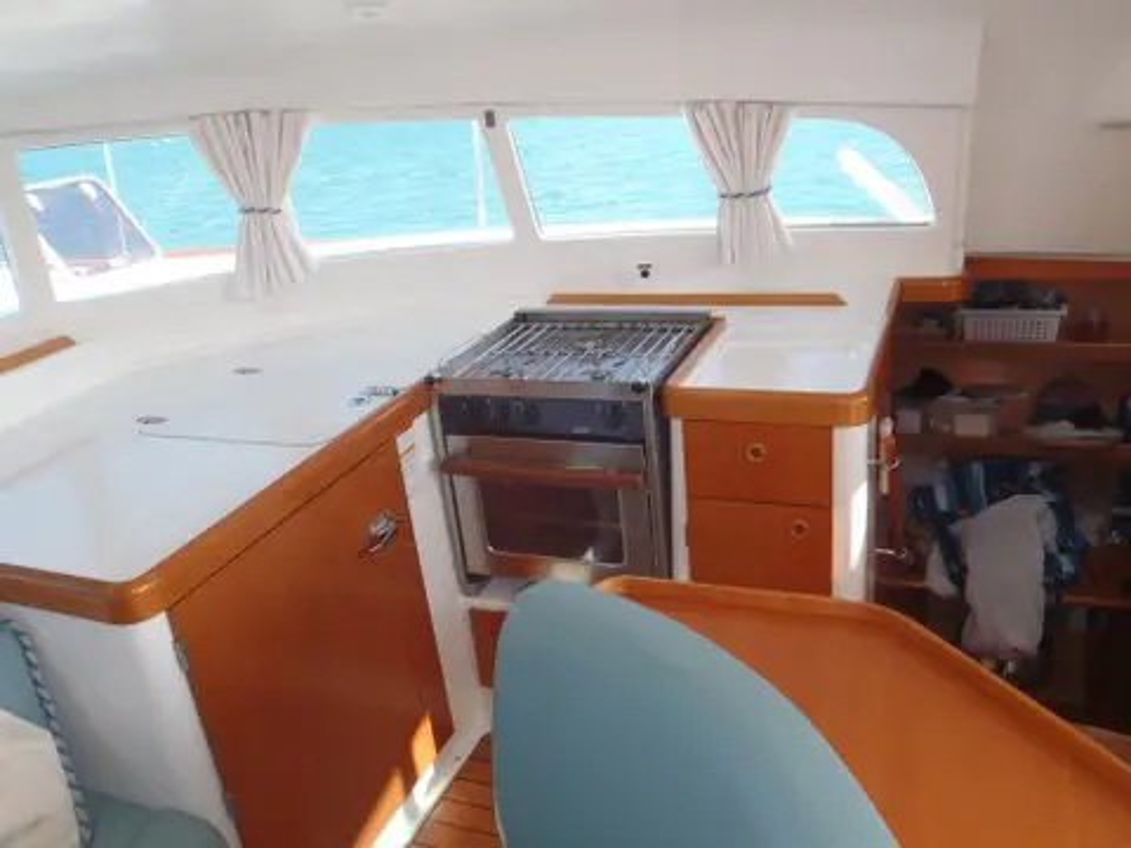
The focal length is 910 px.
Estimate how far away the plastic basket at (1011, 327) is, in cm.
248.3
